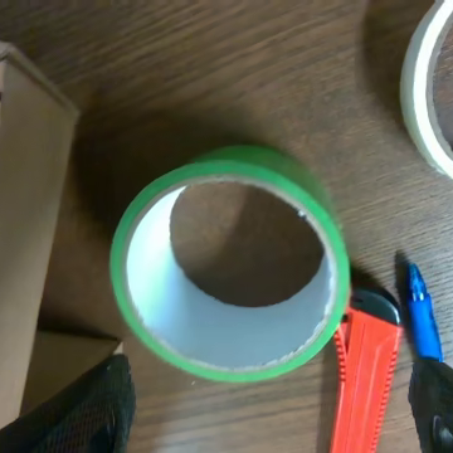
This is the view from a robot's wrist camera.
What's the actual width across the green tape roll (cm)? roughly 9.0 cm
